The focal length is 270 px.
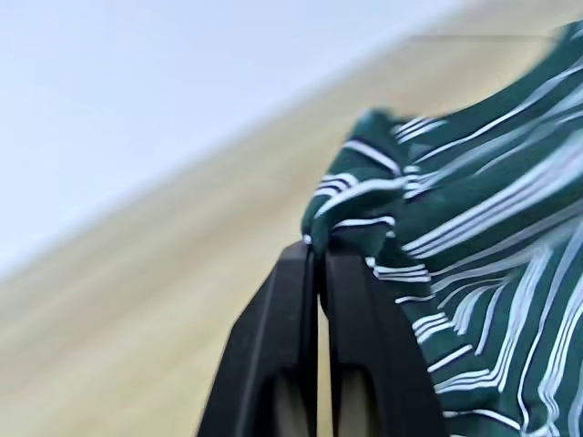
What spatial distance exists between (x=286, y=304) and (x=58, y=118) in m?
0.603

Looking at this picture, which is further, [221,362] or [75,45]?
[75,45]

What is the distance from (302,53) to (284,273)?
2.107 feet

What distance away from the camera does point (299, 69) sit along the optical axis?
1.940 ft

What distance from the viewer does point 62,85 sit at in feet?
1.466

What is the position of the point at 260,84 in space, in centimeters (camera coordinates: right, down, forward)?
(-7.7, -30.8, 57.1)

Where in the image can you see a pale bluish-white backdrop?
(138, 82)

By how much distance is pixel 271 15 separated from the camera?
1.738ft

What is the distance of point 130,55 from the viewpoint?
1.530ft

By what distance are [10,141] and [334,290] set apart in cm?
63.7

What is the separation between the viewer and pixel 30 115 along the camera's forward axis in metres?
0.445

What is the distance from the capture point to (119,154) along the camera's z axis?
0.516 metres

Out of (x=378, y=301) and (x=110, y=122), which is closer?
(x=378, y=301)

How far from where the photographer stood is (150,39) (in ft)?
1.538

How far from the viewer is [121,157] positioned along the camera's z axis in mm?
519

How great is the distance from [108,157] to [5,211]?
195mm

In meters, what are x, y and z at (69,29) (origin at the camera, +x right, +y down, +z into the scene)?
(-0.359, -0.319, 0.424)

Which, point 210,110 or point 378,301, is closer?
point 378,301
